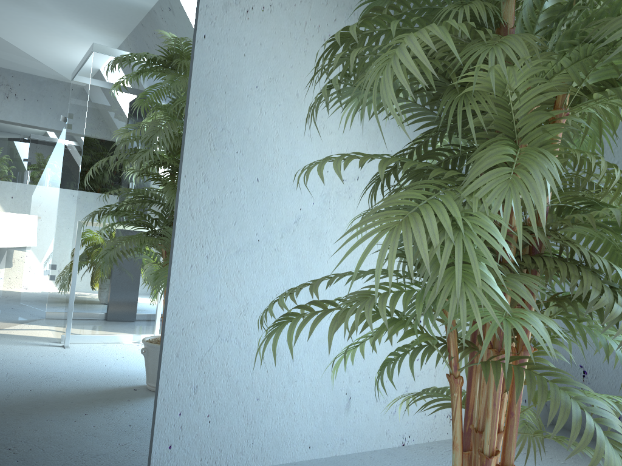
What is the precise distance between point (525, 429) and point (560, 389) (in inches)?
18.7

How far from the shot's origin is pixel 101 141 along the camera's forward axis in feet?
5.64

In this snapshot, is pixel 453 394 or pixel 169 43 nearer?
pixel 453 394

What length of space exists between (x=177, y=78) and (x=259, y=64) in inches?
12.4

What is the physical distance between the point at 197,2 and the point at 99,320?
113 cm

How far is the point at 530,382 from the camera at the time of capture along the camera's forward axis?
3.09ft

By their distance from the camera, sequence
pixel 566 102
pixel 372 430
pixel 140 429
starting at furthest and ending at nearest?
pixel 372 430 → pixel 140 429 → pixel 566 102

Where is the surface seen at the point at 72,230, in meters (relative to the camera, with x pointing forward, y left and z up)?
(1.68, 0.74, 0.01)

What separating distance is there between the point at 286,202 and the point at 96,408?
0.96 meters

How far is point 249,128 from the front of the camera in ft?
6.46

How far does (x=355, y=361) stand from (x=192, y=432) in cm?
72

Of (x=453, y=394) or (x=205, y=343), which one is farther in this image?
(x=205, y=343)

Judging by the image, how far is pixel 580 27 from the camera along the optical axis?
1.00m

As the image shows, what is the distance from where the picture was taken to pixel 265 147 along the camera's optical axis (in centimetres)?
200

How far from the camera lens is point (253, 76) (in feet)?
6.46

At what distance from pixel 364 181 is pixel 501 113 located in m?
1.26

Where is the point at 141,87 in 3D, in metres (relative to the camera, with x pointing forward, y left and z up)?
(1.78, 0.56, 0.48)

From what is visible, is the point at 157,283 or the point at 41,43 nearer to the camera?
the point at 41,43

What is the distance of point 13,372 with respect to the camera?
1610mm

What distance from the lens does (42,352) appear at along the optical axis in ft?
5.41

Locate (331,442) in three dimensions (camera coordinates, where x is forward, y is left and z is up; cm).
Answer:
(221, -9, -86)

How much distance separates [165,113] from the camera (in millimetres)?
1822

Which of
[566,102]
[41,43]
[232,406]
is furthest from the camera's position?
[232,406]
